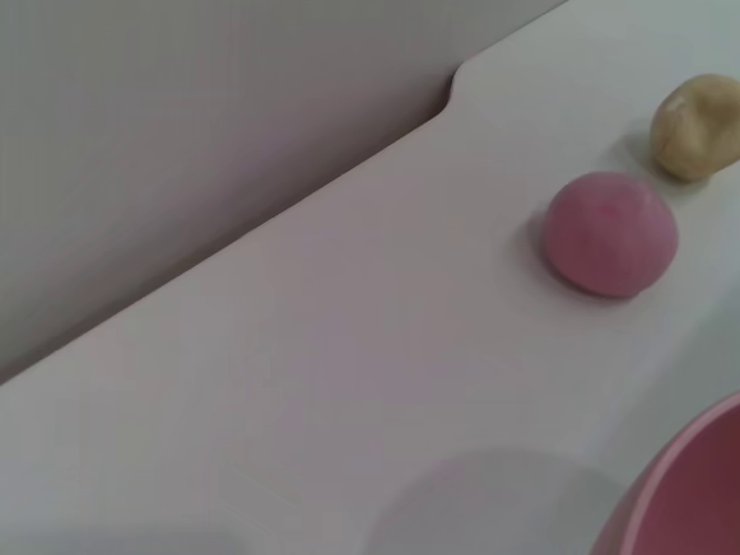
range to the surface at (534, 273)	16 in
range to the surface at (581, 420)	13 in
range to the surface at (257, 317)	14 in
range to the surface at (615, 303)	15 in
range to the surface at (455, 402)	13 in
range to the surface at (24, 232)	12 in
